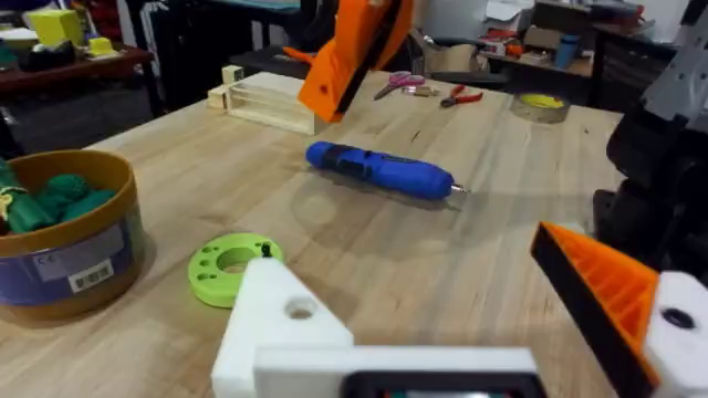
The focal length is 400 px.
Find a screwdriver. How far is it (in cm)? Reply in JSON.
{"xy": [382, 170], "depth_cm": 51.9}
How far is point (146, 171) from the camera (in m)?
0.553
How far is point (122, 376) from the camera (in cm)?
30.1
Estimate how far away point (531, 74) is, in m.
1.891
